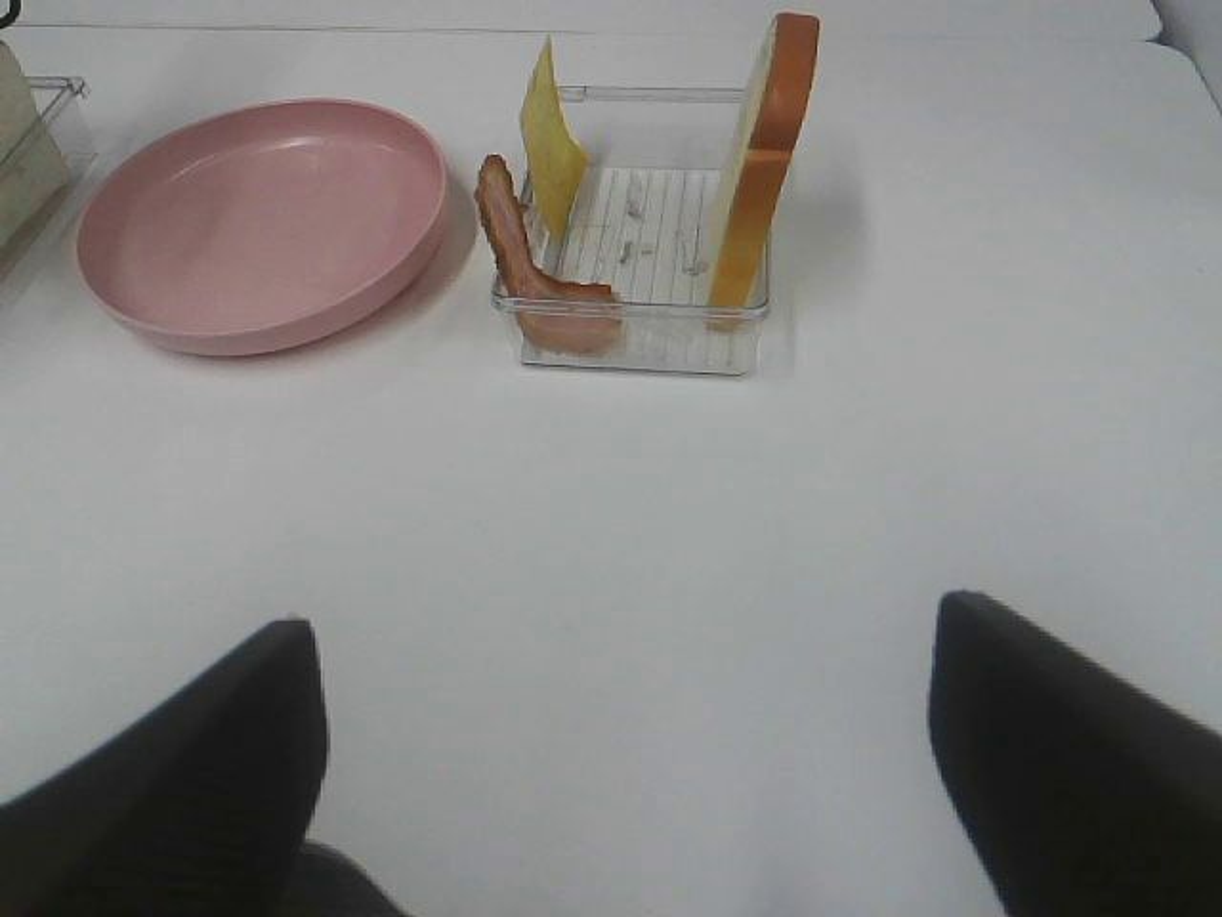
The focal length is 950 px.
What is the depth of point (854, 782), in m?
0.346
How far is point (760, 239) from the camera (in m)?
0.446
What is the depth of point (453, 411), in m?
0.472
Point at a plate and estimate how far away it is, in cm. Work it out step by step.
Location: (252, 234)
Endpoints: (90, 286), (445, 168)
Span in pixels = sqrt((445 - 90)**2 + (286 - 168)**2) = 374 px
Physical span ~ 20.0 cm
Depth = focal length * physical span / span in pixels = 950 * 20.0 / 374 = 50.8 cm
